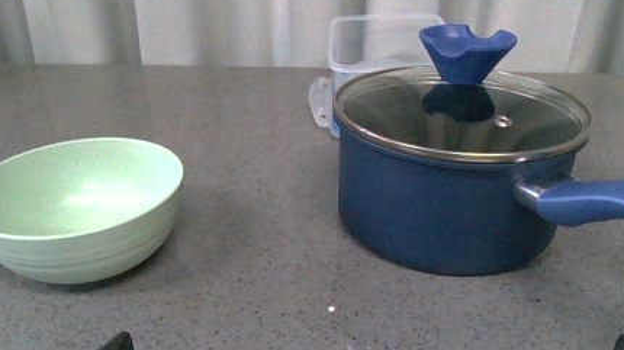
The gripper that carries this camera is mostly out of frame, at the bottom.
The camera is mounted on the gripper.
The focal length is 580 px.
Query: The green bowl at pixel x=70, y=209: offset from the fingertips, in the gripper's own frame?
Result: left 18.9 cm, down 13.7 cm, forward 29.5 cm
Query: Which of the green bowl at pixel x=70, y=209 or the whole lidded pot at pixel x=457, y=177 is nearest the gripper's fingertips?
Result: the whole lidded pot
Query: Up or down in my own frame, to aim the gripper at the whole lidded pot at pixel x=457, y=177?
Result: down
